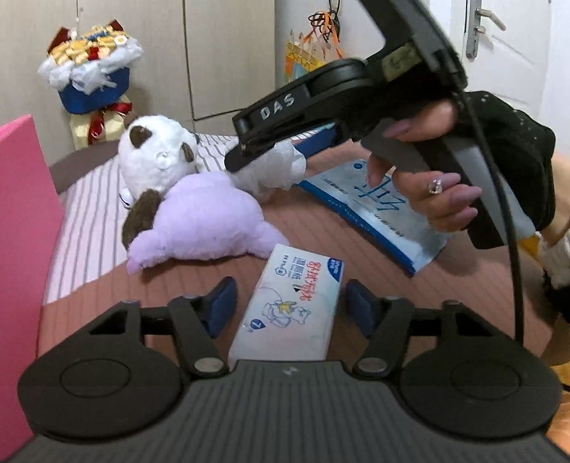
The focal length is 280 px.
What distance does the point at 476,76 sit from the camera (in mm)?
529

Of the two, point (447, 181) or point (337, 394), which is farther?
point (447, 181)

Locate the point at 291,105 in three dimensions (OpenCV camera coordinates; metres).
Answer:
(0.004, -0.068, 0.139)

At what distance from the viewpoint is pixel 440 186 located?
135 millimetres

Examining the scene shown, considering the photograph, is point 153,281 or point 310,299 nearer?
point 310,299

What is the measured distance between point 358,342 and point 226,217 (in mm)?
110

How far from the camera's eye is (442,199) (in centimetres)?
13.8

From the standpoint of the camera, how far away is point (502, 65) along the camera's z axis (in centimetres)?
54.2

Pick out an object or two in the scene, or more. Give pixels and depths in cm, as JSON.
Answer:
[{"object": "larger blue pack", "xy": [379, 217], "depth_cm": 20.0}, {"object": "small tissue pack", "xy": [291, 310], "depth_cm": 13.5}, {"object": "pouf", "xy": [275, 168], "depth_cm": 22.0}, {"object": "bed", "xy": [196, 284], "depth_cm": 17.1}]

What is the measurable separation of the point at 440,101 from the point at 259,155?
12.7cm

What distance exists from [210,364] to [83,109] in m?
0.701

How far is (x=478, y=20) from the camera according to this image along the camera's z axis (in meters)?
0.407

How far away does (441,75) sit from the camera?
10.7 centimetres

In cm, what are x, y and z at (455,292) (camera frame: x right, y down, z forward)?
(12.0, 4.4, 16.6)

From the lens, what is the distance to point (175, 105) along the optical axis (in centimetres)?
83.5

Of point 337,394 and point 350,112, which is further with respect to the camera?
point 350,112

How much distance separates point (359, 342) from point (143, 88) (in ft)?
3.075

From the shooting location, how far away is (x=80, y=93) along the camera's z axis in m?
0.445
